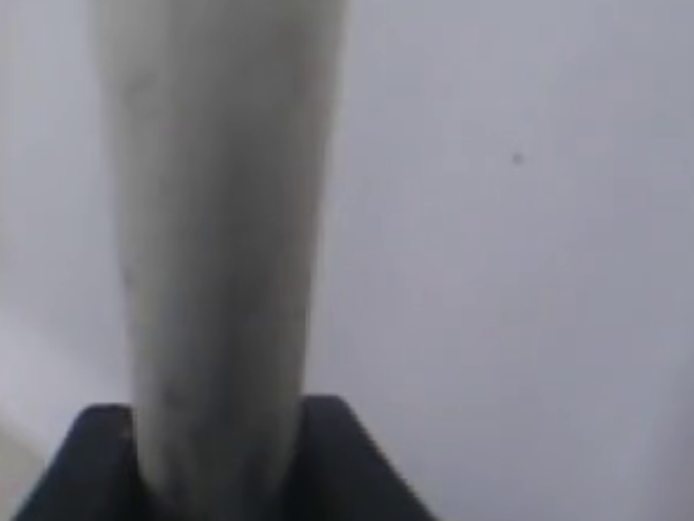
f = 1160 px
Which is farther out, the spot at pixel <88, 491> or the spot at pixel <519, 50>?
the spot at pixel <519, 50>

how far away is the spot at pixel <392, 249> from the camera in this shot
No need to be exact.
0.17 meters

how far the spot at pixel <612, 39> from the spot at pixel <358, 76>
No need to be exact.
0.04 meters

